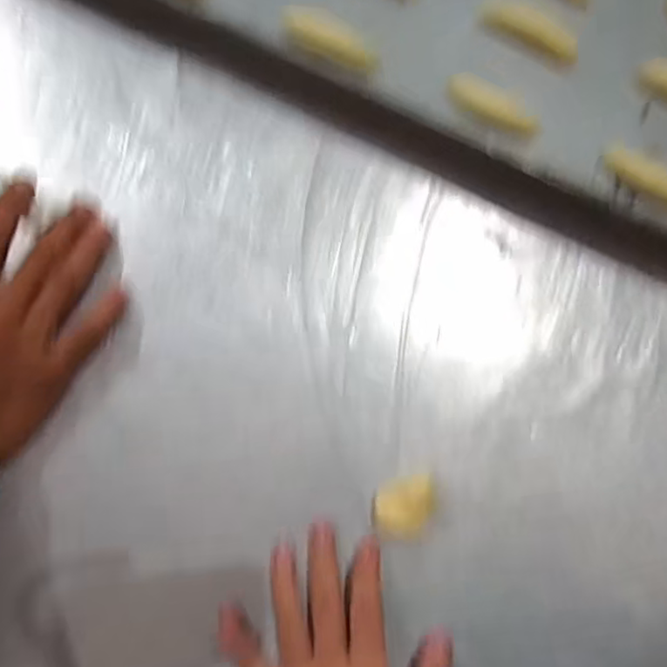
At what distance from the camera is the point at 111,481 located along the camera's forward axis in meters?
0.415

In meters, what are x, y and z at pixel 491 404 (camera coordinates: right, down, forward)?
(0.105, 0.047, 0.427)

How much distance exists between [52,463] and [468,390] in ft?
0.887

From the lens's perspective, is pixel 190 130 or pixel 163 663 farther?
pixel 190 130

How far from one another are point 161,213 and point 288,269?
9.2 cm

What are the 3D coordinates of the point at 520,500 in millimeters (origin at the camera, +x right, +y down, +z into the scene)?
(123, 109, 420)

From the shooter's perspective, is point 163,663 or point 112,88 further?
point 112,88

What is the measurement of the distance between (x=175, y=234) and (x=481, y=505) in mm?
269

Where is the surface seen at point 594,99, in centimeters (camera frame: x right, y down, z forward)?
(18.4, -16.5, 44.9)

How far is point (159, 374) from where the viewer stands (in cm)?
42.2

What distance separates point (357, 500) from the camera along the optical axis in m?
0.413

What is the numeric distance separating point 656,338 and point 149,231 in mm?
350

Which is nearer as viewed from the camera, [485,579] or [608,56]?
[485,579]

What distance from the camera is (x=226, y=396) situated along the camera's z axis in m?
0.423

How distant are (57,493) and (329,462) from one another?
6.73 inches

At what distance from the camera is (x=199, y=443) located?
0.421m

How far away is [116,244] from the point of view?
0.429 meters

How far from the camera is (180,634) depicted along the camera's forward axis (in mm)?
400

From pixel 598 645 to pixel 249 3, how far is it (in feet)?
1.570

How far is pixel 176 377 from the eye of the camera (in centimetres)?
42.3

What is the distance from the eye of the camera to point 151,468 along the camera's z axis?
1.372ft
